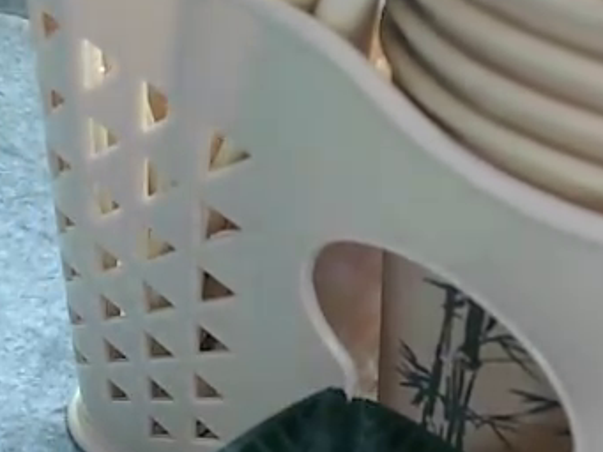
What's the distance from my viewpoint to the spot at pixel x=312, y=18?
approx. 4.0 in

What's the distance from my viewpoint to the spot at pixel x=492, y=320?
approx. 4.2 in

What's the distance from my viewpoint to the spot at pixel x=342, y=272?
approx. 5.1 in

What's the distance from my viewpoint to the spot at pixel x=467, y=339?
approx. 4.4 in

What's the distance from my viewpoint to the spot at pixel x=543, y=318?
approx. 3.7 in

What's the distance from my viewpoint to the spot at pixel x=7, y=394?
approx. 9.6 in

